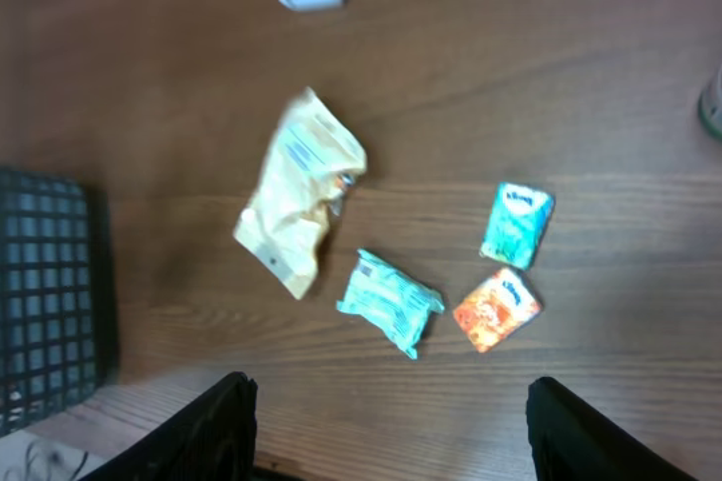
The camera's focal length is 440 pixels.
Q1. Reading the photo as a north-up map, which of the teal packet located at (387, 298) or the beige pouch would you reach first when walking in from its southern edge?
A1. The teal packet

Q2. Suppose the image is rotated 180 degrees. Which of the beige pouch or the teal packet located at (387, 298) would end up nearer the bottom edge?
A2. The beige pouch

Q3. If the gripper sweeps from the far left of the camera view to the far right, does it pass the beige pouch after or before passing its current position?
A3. Before

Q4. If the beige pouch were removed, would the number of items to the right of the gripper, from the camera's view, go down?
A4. No

